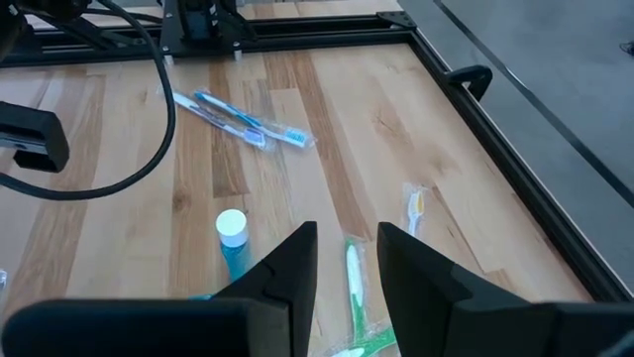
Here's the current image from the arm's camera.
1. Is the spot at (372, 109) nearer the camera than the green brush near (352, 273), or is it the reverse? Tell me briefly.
The green brush near (352, 273), I think.
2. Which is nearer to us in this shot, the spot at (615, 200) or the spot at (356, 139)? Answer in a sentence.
The spot at (356, 139) is closer to the camera.
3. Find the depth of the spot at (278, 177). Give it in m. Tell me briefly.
About 0.383 metres from the camera.
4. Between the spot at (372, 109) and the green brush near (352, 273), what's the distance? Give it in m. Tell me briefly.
approx 0.255 metres
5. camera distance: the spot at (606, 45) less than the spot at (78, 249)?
no
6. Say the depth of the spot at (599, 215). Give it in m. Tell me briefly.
Approximately 1.478 metres.
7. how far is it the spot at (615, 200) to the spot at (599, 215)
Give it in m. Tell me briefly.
0.155 metres or so.
